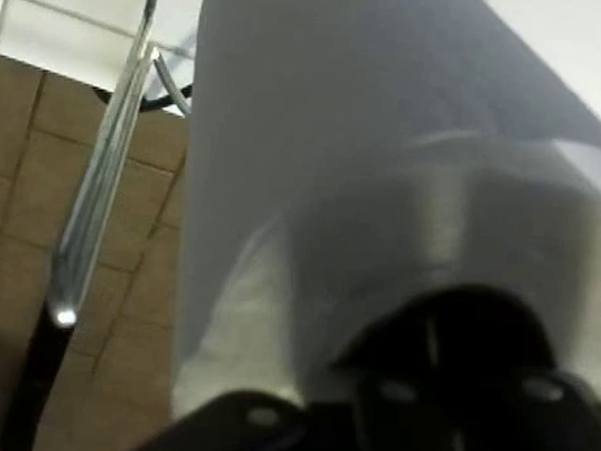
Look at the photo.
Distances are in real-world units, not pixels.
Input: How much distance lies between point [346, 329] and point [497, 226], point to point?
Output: 1.1 inches
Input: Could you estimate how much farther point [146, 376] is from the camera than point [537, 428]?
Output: 85.5 inches
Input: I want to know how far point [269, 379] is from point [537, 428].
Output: 1.9 inches
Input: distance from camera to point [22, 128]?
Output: 71.9 inches
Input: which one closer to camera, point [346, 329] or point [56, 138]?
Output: point [346, 329]
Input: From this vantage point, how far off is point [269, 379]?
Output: 6.1 inches
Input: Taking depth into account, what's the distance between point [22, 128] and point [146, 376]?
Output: 29.2 inches
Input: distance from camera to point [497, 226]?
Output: 5.8 inches
